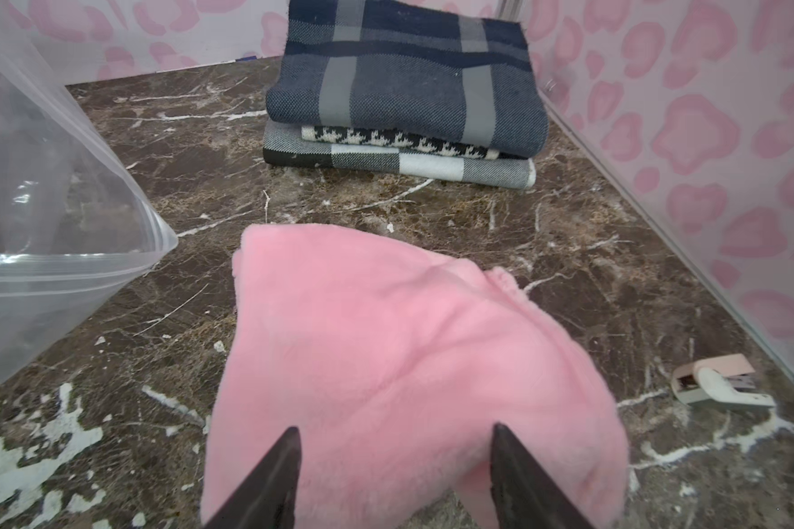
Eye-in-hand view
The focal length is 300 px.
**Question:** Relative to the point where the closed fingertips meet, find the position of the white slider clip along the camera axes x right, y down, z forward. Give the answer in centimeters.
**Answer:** (25.7, 3.3, 15.0)

